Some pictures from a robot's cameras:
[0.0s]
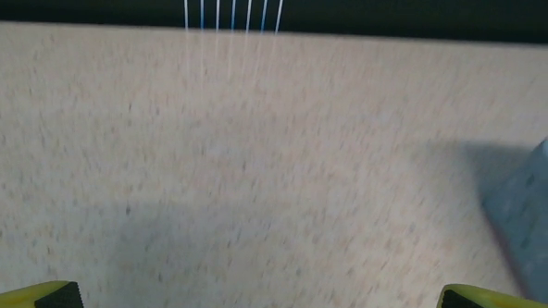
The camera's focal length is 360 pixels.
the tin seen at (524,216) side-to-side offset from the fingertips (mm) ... 188 to the right
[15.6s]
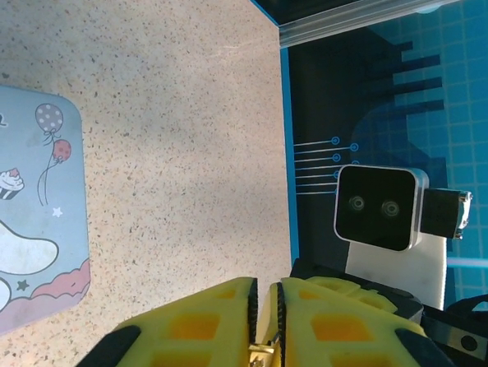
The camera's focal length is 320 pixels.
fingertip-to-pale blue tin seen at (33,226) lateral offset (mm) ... 130 to the left
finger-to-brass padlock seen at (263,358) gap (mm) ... 19
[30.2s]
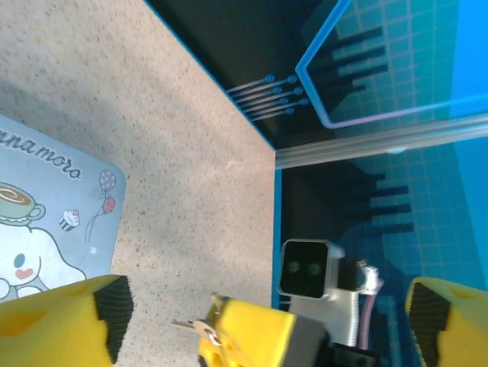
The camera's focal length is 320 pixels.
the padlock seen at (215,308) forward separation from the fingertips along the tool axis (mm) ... 43
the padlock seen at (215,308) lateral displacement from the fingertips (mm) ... 25 to the left
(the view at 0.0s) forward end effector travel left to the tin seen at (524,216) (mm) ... 144
